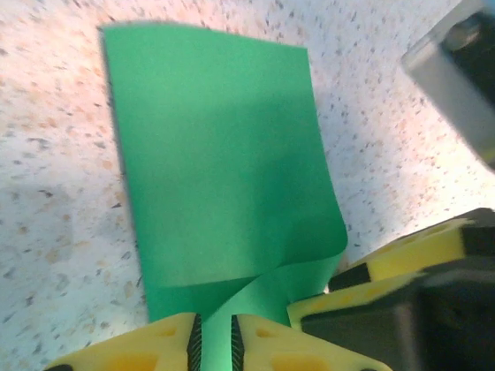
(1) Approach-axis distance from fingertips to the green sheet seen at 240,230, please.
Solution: 0.051 m
